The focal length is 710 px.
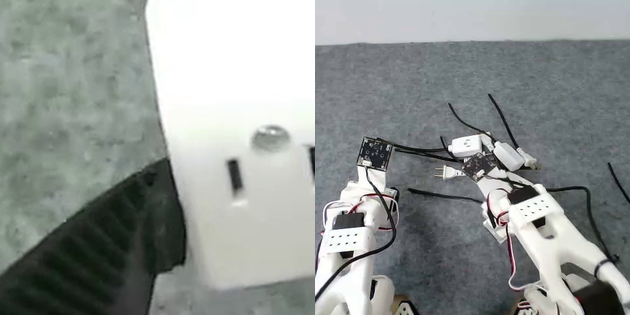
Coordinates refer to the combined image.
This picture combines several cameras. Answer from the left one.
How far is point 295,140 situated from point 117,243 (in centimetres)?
3.0

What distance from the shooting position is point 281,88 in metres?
0.10

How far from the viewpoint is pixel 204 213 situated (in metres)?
0.11

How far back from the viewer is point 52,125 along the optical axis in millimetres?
128

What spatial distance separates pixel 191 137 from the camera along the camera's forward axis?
0.10 metres

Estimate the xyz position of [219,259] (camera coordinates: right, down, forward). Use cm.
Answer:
(1.0, 1.6, 11.2)

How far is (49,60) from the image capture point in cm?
12.2

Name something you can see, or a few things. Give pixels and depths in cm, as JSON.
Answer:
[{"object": "white socket", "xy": [266, 119], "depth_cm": 10.0}]

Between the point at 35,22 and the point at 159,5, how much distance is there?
0.100 feet

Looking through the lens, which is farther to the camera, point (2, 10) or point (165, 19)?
point (2, 10)

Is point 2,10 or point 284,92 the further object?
point 2,10

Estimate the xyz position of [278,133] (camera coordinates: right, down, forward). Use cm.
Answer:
(1.7, -0.3, 10.3)

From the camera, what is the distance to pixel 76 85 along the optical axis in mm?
124

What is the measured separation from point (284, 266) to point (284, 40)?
0.04 m

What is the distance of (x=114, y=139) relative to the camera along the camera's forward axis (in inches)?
5.04

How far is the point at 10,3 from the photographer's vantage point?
0.12m
